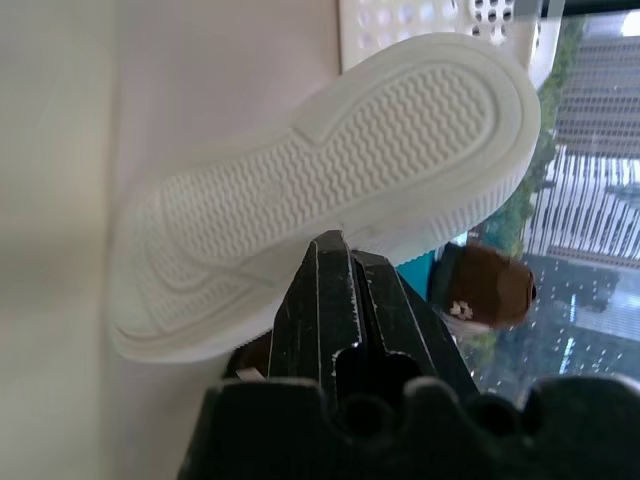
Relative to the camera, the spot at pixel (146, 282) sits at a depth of 0.12 m.
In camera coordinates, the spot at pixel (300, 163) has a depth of 0.12 m.
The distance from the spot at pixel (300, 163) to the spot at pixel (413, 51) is 0.04 m.
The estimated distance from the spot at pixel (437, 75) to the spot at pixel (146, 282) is 0.11 m.
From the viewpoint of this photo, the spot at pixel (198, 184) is 0.12 m away.
